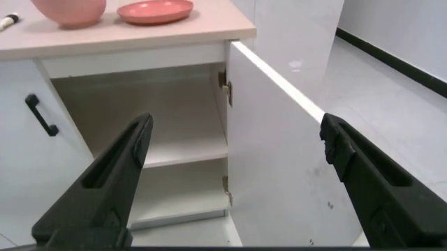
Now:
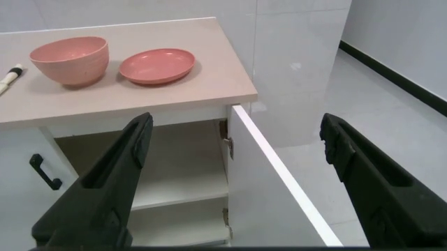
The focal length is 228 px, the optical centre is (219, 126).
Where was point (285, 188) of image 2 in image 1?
[284, 98]
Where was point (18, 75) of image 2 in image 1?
[14, 22]
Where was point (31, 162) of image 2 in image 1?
[26, 101]
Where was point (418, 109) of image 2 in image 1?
[418, 93]
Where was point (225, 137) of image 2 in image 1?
[224, 84]
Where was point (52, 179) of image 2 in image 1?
[48, 124]
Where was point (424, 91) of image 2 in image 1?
[424, 75]
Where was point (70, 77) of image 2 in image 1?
[67, 12]
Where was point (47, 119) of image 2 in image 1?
[43, 49]
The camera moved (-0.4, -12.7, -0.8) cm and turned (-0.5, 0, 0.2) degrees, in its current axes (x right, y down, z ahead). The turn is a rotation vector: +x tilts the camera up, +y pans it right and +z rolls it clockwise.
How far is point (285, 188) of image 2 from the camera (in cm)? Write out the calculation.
In image 1: (284, 98)
Lens distortion: small
Without the rotation = (284, 98) rotated by (0.5, 0, -0.2) degrees = (284, 96)
Disparity in y = 96 - 188 = -92 px
Pixels from centre = 96 - 126 = -30 px
Depth = (focal length * move down - pixels from centre * move ahead) / disparity = (228 * (-12.7) - (-30) * (-0.8)) / (-92) = (-2895.6 - 24) / (-92) = -2919.6 / (-92) = 31.7 cm
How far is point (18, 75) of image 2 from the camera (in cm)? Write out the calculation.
In image 1: (14, 22)
Lens distortion: small
Without the rotation = (14, 22) rotated by (0.5, 0, -0.2) degrees = (13, 20)
Disparity in y = 20 - 75 = -55 px
Pixels from centre = 20 - 126 = -106 px
Depth = (focal length * move down - pixels from centre * move ahead) / disparity = (228 * (-12.7) - (-106) * (-0.8)) / (-55) = (-2895.6 - 84.8) / (-55) = -2980.4 / (-55) = 54.2 cm
